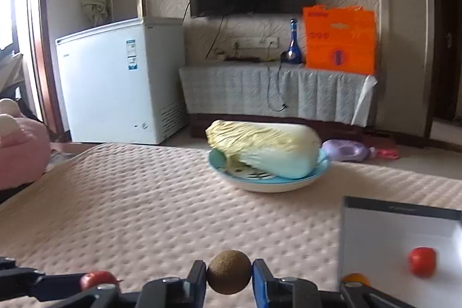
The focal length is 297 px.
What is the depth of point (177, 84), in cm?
203.4
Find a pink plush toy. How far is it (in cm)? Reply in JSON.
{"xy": [4, 149], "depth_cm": 43.1}
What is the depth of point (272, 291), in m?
0.099
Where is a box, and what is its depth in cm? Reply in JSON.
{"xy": [402, 213], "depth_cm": 32.8}
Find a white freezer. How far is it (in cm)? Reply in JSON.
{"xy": [119, 77], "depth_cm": 174.9}
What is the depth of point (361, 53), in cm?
140.5
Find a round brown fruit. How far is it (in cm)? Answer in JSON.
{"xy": [228, 277], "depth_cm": 13.4}
